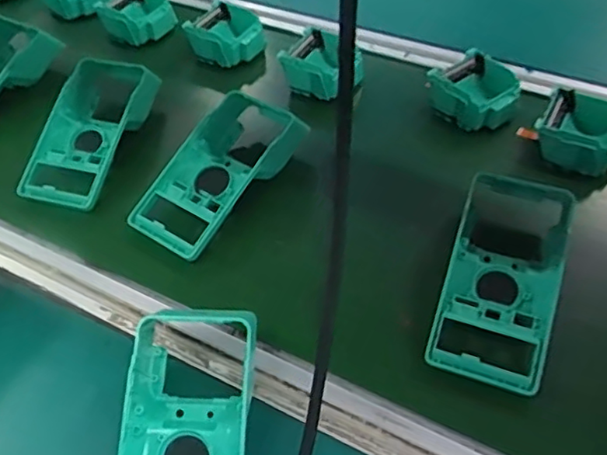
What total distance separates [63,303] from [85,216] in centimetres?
10.4

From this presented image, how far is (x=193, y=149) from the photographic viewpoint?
1.876ft

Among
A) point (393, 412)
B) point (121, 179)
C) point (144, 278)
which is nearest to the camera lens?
point (393, 412)

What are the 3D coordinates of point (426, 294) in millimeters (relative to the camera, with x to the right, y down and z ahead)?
(98, 54, 491)

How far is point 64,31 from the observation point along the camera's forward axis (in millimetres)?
809

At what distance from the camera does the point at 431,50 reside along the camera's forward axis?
718 mm

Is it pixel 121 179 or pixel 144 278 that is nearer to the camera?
pixel 144 278

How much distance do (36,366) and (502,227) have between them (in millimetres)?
414

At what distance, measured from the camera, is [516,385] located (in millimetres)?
444

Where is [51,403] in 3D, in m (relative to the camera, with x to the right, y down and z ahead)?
(-0.186, 0.130, 0.430)

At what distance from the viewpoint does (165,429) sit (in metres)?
0.40

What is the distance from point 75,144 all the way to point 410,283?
364mm

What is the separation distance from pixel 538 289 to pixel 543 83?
0.940 feet

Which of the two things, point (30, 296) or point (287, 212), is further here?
point (287, 212)

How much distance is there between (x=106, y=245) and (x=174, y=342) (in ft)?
0.47

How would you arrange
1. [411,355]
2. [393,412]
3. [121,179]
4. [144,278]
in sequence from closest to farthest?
[393,412] < [411,355] < [144,278] < [121,179]

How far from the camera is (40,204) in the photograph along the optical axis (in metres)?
0.57

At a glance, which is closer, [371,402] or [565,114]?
[371,402]

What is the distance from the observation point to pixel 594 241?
2.072 ft

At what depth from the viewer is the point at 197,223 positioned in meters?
0.53

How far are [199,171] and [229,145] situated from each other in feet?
0.20

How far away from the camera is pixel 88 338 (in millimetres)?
467

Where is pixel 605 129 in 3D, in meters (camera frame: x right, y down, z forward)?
(0.292, -0.095, 0.608)
